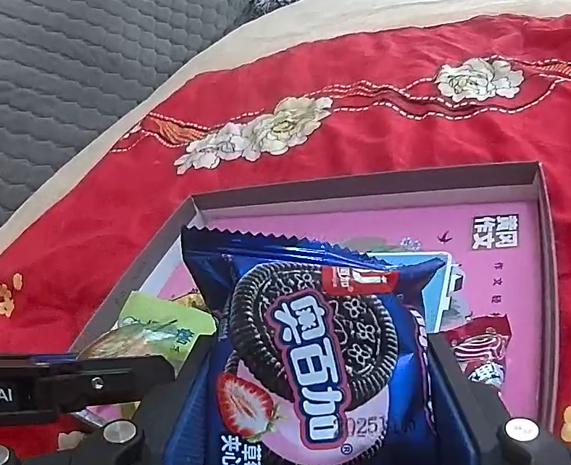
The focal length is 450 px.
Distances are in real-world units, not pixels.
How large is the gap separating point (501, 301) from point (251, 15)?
1.236 meters

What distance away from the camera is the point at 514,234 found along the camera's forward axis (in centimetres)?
25.4

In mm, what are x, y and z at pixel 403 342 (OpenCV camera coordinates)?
(27, 25, 97)

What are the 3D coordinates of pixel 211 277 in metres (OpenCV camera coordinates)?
(-0.018, 0.011, 0.110)

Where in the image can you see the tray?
(546, 273)

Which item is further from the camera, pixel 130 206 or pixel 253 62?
pixel 253 62

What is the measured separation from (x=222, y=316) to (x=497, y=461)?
0.069 m

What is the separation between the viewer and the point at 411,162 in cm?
35.1

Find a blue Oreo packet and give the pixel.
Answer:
[314, 368]

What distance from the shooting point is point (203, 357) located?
0.101 metres

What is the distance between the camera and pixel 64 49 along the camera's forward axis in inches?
31.33

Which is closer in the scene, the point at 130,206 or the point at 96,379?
the point at 96,379

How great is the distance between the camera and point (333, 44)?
630 mm

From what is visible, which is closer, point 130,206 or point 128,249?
point 128,249

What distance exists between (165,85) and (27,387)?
918 mm

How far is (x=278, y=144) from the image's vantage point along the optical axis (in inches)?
18.47

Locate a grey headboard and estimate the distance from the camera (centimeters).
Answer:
[2, 34], 68.0 centimeters

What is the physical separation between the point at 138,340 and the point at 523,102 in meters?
0.364

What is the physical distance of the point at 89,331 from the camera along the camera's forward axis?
30.8cm

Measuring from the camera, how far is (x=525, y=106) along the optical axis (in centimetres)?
34.5
